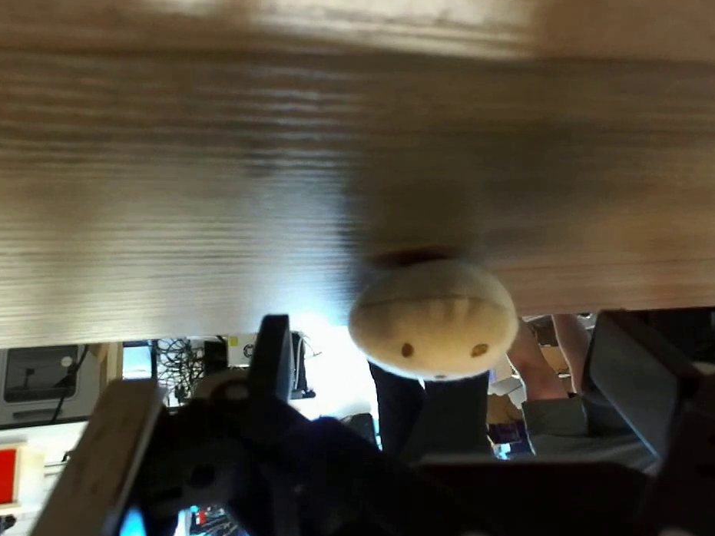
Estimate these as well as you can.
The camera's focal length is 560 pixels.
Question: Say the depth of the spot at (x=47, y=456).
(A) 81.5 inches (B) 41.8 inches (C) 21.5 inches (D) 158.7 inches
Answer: B

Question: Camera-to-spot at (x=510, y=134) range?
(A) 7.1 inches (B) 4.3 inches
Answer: B

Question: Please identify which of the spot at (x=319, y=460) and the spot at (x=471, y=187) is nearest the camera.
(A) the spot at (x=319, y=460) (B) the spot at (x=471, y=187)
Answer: A

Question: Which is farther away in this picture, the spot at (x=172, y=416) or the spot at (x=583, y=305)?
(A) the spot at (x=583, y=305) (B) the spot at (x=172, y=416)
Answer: A

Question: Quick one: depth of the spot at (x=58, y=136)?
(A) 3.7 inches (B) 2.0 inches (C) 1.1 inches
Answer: A

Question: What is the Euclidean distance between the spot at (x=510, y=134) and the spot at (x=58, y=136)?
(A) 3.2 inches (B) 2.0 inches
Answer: A

